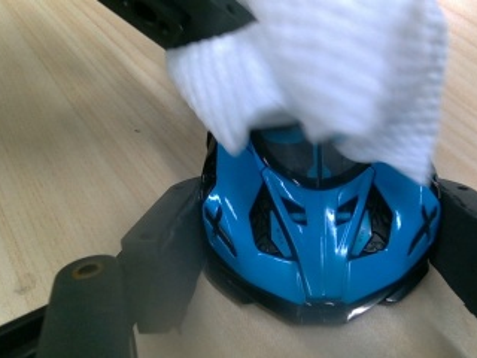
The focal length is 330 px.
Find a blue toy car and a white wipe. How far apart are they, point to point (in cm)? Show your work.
Blue toy car: pixel (321, 221), depth ≈ 7.7 cm
White wipe: pixel (337, 61), depth ≈ 7.0 cm
Offset across the image ≈ 3.5 cm
Depth offset = 7.7 - 7.0 = 0.7 cm
Total distance = √(offset across the image² + depth offset²) = √(3.5² + 0.7²) = 3.6 cm
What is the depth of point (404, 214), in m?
0.08
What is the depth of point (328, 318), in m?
0.07
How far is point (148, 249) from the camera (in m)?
0.06
